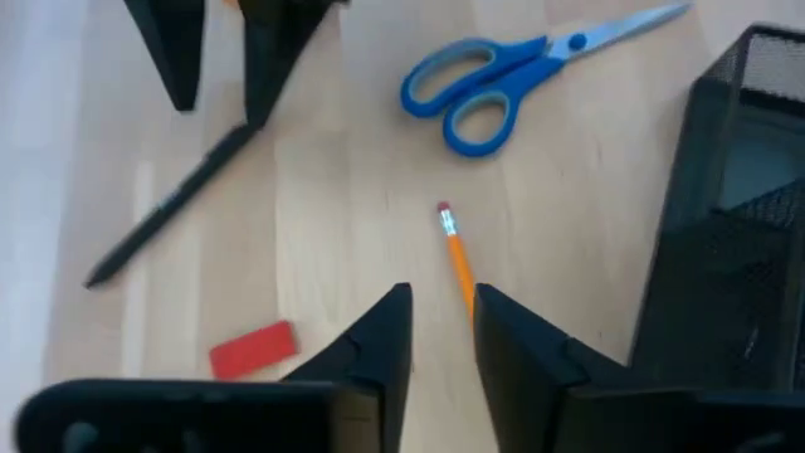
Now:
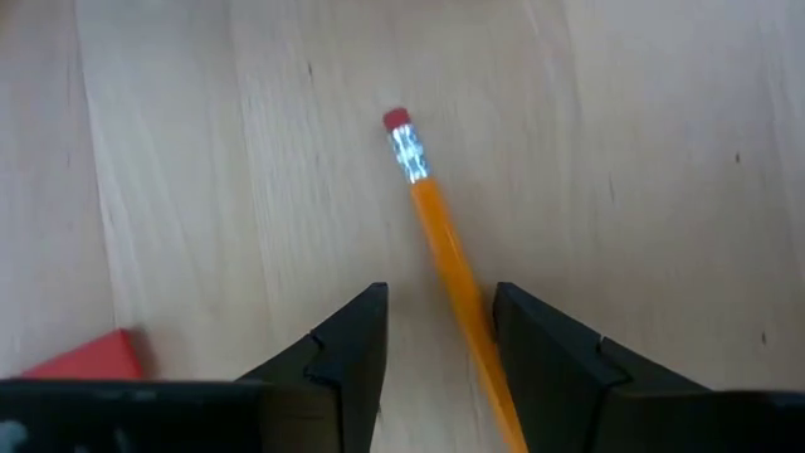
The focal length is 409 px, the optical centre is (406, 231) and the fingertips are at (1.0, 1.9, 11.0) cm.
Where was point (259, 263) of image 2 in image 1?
[357, 281]
